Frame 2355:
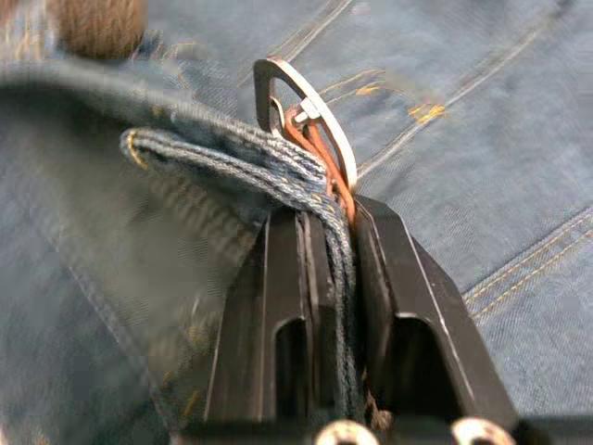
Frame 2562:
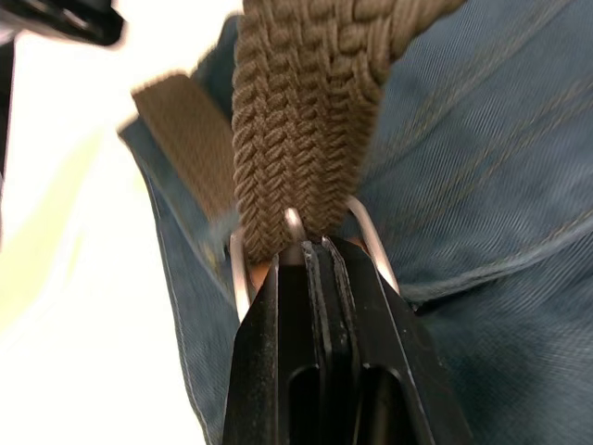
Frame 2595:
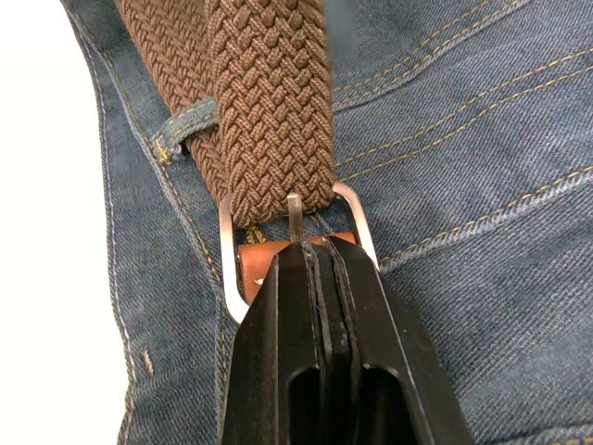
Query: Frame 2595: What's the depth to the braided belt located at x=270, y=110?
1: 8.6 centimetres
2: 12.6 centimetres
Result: 1
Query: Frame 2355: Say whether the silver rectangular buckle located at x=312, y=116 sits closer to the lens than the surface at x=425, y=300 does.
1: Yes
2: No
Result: 2
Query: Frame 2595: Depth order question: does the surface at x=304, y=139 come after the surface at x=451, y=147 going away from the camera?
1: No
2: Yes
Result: 1
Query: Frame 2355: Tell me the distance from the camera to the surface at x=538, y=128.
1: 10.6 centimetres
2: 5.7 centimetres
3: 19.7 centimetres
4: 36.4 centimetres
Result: 3
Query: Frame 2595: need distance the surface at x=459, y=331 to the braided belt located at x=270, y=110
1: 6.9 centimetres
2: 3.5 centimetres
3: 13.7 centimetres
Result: 1
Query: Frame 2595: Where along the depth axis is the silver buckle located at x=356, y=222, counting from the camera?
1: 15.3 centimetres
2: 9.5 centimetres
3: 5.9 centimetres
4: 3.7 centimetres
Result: 2
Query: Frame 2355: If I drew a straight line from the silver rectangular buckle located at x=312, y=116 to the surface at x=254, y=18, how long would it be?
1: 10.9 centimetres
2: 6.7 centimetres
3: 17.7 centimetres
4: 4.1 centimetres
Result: 3
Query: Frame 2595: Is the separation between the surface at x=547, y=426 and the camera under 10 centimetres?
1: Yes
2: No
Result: 1
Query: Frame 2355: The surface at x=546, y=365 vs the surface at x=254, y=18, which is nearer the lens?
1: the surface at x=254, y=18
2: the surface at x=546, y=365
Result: 2
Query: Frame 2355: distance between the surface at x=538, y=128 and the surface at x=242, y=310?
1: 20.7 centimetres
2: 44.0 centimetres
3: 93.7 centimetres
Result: 1
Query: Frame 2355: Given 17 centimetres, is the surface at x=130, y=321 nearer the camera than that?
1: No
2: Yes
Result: 2
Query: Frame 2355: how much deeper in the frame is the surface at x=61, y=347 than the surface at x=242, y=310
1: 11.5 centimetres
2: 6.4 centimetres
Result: 2
